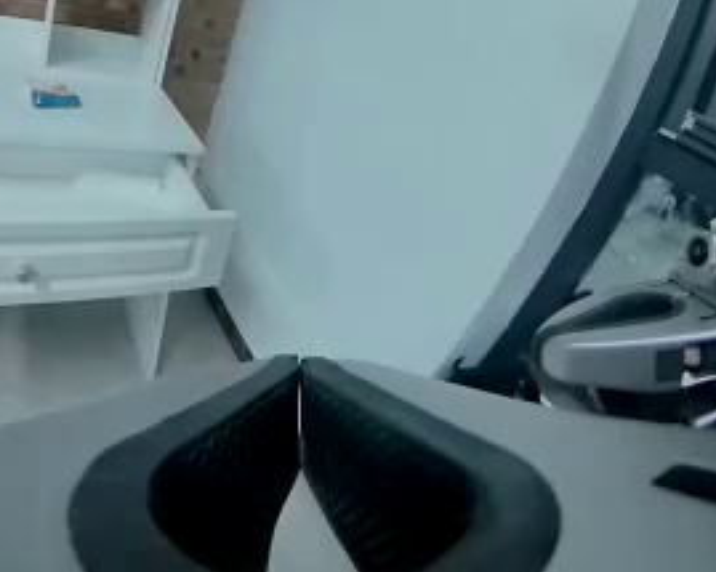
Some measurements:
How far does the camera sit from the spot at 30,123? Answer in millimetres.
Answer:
~494 millimetres
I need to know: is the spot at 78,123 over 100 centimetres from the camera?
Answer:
no
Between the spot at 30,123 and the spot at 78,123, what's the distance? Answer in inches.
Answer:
~3.4 inches
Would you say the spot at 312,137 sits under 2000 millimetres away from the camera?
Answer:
yes
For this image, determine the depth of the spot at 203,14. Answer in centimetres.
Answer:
~102.8 centimetres
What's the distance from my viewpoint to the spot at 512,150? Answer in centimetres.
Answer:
~58.9 centimetres
